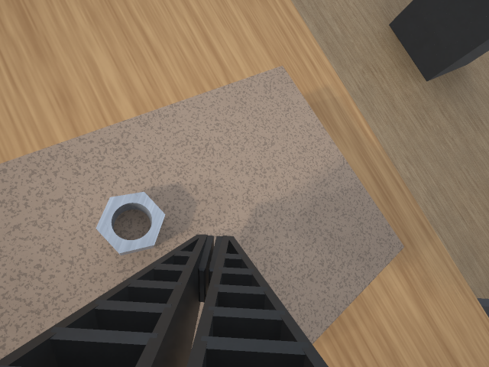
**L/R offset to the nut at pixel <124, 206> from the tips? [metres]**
Left: 0.033 metres

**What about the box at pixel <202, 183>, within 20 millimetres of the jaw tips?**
No

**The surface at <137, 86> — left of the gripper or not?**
Yes

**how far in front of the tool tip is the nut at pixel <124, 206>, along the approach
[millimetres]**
Approximately 10 millimetres

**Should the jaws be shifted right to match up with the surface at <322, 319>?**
Yes

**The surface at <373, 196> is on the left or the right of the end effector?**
Right

